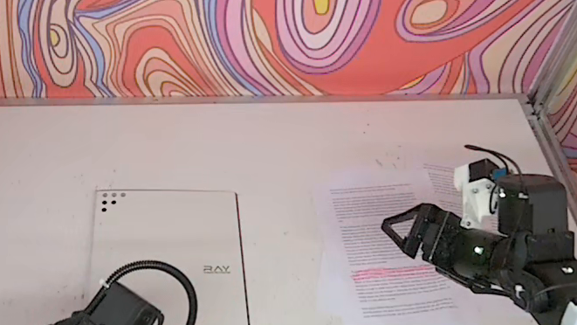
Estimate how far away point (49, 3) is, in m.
1.118
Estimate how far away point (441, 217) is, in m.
0.747
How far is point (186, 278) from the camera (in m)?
0.723
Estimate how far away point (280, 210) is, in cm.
107.4
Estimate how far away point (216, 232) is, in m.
1.036
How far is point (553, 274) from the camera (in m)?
0.601
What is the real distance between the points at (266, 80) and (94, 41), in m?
0.339
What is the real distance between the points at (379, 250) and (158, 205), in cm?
36.6
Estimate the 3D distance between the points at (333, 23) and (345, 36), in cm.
4.1
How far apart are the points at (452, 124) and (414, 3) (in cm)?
25.3
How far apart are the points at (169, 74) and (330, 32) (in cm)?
31.3
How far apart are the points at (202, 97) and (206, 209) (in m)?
0.297
